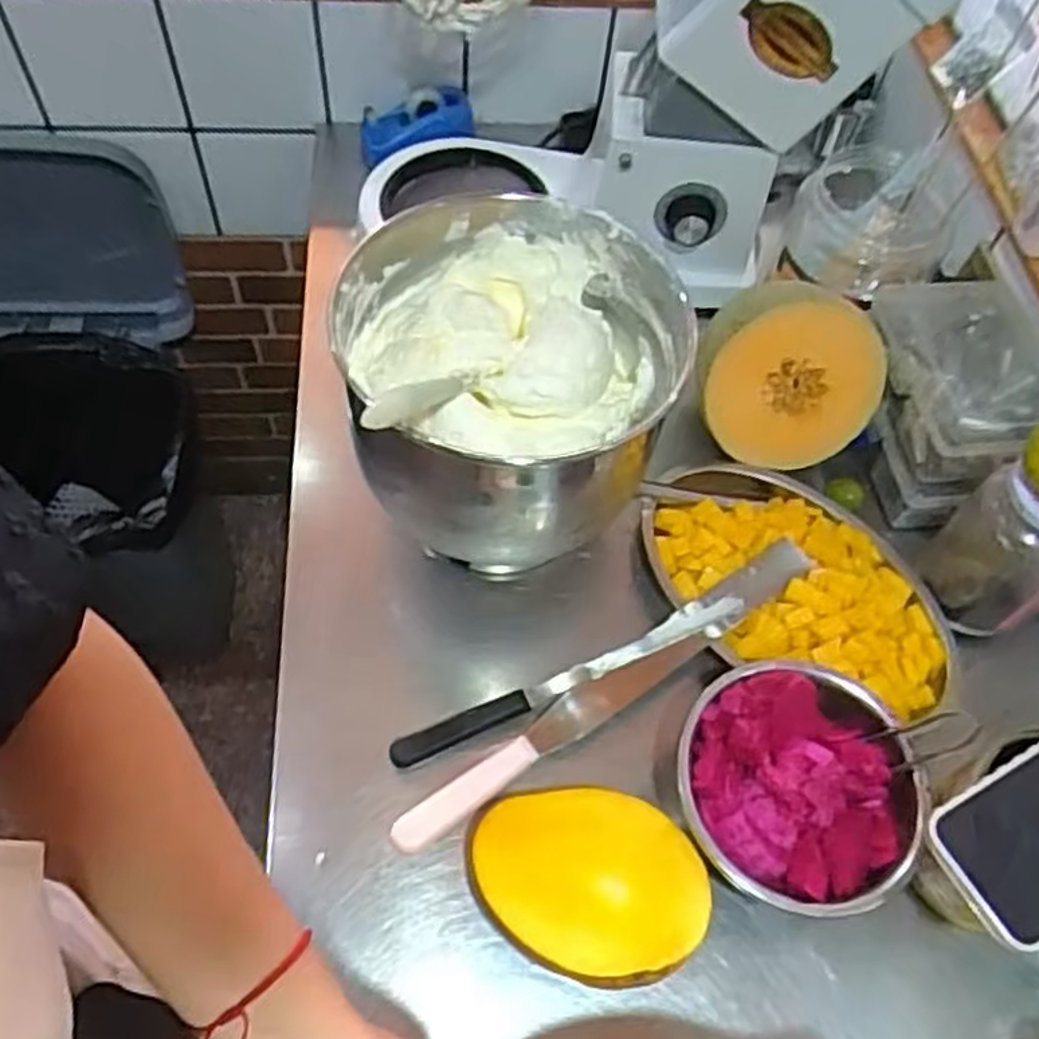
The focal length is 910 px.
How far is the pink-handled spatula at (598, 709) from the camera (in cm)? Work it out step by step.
Edge pixels: (391, 843), (805, 554)
Real size ≈ 35.6 cm
Size in pixels = sqrt((805 - 391)^2 + (843 - 554)^2) = 505 px
Depth = focal length * real size / size in pixels = 910 * 35.6 / 505 = 64.2 cm
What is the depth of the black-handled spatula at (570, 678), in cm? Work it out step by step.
Edge pixels: (390, 761), (735, 599)
Real size ≈ 27.2 cm
Size in pixels = sqrt((735 - 390)^2 + (761 - 599)^2) = 381 px
Depth = focal length * real size / size in pixels = 910 * 27.2 / 381 = 65.0 cm
